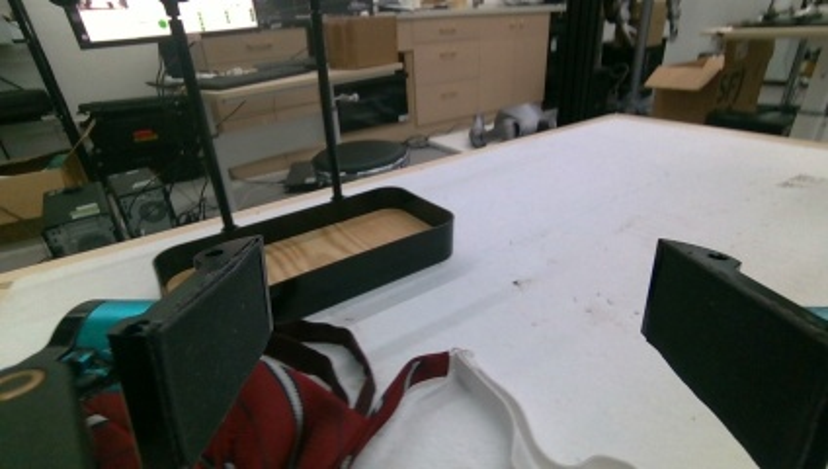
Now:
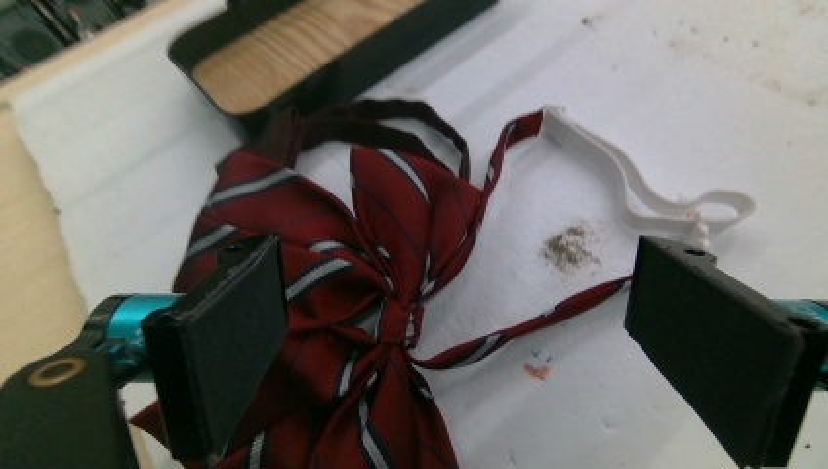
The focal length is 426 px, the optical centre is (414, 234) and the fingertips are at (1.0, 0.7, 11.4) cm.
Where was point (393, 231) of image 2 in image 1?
[251, 448]
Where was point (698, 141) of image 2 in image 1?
[602, 403]
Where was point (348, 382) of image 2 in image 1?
out of view
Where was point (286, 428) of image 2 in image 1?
out of view
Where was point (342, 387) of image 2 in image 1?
out of view
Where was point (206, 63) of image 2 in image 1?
[184, 273]
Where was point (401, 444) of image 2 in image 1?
out of view
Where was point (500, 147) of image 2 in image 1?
[400, 381]
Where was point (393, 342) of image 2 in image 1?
out of view
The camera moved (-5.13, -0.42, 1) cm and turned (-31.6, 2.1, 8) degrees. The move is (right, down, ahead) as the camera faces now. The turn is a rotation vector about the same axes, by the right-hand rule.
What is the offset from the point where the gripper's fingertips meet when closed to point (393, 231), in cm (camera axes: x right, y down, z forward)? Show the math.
Same point in image 1: (251, 448)
Lens distortion: small
With the camera's turn undone = (251, 448) rotated by (31.6, -2.1, -8) degrees = (265, 218)
Parallax in x = 265 - 393 = -128 px
Pixels from centre = 265 - 414 = -149 px
Depth = (focal length * move right - pixels from centre * move ahead) / parallax = (426 * (-5.13) - (-149) * 1) / (-128) = (-2185.38 - (-149)) / (-128) = -2036.38 / (-128) = 15.9 cm
Right of the camera = (x - centre x) * depth / focal length = (393 - 414) * 15.9 / 426 = -0.8 cm
Down from the camera = (y - centre y) * depth / focal length = (231 - 234) * 15.9 / 426 = -0.1 cm
From the fingertips = (right, down, depth) - fingertips = (-0.8, -0.1, 15.9) - (1.0, 0.7, 11.4) = (-1.8, -0.8, 4.5) cm
Is that point where the fingertips would close? no
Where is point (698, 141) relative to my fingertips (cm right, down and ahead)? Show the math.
Same point in image 1: (602, 403)
Lens distortion: small
With the camera's turn undone = (602, 403) rotated by (31.6, -2.1, -8) degrees = (580, 134)
Parallax in x = 580 - 698 = -118 px
Pixels from centre = 580 - 414 = 166 px
Depth = (focal length * move right - pixels from centre * move ahead) / parallax = (426 * (-5.13) - 166 * 1) / (-118) = (-2185.38 - 166) / (-118) = -2351.38 / (-118) = 19.9 cm
Right of the camera: about 13.4 cm
Down from the camera: about -4.4 cm
From the fingertips = (right, down, depth) - fingertips = (13.4, -4.4, 19.9) - (1.0, 0.7, 11.4) = (12.4, -5.1, 8.5) cm
Is that point where the fingertips would close? no
